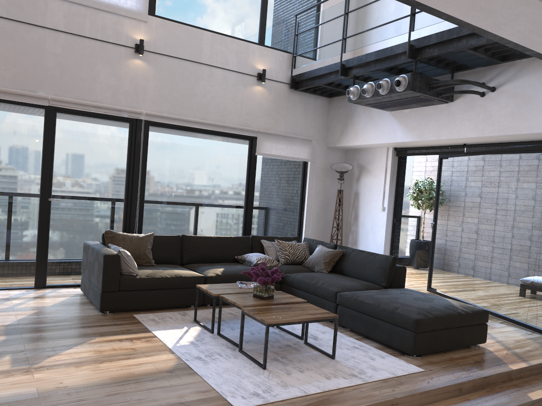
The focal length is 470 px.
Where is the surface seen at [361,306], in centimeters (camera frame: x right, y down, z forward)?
(84, 89, 435)

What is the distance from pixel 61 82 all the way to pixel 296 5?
3533mm

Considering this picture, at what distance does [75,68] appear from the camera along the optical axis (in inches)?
208

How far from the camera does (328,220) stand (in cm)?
738

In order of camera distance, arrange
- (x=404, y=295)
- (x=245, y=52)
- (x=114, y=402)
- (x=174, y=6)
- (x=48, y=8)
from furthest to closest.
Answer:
(x=245, y=52) > (x=174, y=6) > (x=48, y=8) > (x=404, y=295) > (x=114, y=402)

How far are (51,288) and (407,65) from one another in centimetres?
476

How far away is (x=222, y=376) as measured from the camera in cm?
317

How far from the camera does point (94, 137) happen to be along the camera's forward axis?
217 inches

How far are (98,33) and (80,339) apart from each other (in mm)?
3507

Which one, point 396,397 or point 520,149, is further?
point 520,149

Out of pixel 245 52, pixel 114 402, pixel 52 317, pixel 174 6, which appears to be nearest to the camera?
pixel 114 402

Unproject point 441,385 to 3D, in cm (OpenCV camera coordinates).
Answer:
(121, 125, 334)

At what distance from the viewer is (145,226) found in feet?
19.4

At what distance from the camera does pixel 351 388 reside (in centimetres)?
316

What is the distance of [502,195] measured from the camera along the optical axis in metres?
5.74

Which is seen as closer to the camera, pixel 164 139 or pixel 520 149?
pixel 520 149

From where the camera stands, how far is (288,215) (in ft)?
23.2

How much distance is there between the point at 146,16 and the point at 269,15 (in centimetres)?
182

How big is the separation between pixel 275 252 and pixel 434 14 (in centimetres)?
347

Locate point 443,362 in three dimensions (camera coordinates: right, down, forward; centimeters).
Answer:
(140, 124, 382)

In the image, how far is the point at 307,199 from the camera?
7132 mm

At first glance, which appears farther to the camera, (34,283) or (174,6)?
(174,6)

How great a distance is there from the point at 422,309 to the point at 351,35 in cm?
344
